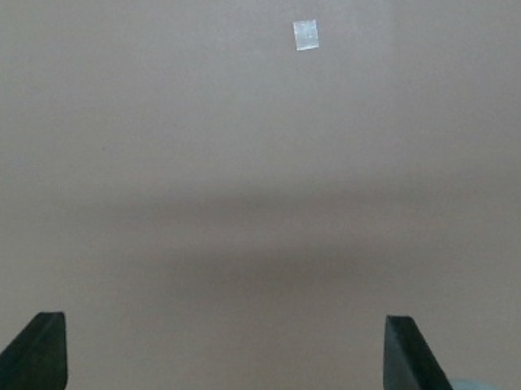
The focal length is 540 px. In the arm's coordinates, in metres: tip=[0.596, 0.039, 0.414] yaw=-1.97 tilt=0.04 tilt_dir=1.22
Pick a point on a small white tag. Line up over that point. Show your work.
Small white tag: pixel (304, 29)
Spot straight below the gripper: (269, 145)
Error right in the picture ~ 0.040 m
Error up in the picture ~ 0.122 m
Picture right, in the arm's axes = (cos(yaw), sin(yaw)) = (cos(-1.97), sin(-1.97)) = (-0.389, -0.921)
Picture up, in the arm's axes = (-sin(yaw), cos(yaw)) = (0.921, -0.389)
Move = error right * picture right + error up * picture up = 0.040 * (-0.389, -0.921) + 0.122 * (0.921, -0.389) = (0.097, -0.084) m
Goal = tip + move = (0.596, 0.039) + (0.097, -0.084) = (0.693, -0.045) m
Distance to move = sqrt(0.097**2 + (-0.084)**2) = 0.128 m
Lined up to begin with (within 0.02 m)? 0.128 >= 0.02, so no
